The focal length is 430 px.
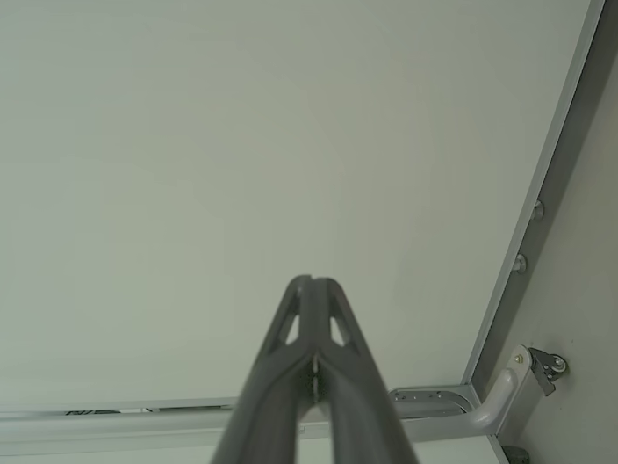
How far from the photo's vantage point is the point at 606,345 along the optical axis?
0.614 m

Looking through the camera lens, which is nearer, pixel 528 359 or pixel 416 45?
pixel 416 45

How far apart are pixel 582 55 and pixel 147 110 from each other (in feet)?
1.903

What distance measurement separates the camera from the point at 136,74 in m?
0.541

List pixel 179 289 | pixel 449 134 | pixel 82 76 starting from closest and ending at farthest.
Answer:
pixel 82 76
pixel 449 134
pixel 179 289

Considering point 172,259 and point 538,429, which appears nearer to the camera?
point 172,259

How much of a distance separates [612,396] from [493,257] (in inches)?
10.38

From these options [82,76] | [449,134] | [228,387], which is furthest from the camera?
[228,387]

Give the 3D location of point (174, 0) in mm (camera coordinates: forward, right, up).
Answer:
(508, -158, 271)

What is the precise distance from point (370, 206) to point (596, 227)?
333 mm

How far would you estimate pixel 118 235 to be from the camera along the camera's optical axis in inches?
25.42

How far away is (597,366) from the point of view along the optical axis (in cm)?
62.9

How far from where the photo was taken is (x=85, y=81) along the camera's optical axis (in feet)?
1.766

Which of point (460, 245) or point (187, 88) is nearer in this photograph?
point (187, 88)

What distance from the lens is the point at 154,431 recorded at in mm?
751

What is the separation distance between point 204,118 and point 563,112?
0.502 metres

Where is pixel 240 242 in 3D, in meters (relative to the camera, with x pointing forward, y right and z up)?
(0.677, -0.107, -0.017)

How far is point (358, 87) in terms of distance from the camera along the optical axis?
0.578 m

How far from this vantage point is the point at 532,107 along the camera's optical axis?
2.006 ft

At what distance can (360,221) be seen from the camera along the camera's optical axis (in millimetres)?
682

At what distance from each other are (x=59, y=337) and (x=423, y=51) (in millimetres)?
739

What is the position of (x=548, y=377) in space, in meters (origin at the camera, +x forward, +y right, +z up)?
(0.670, 0.379, -0.230)

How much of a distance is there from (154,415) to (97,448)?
10.7 cm
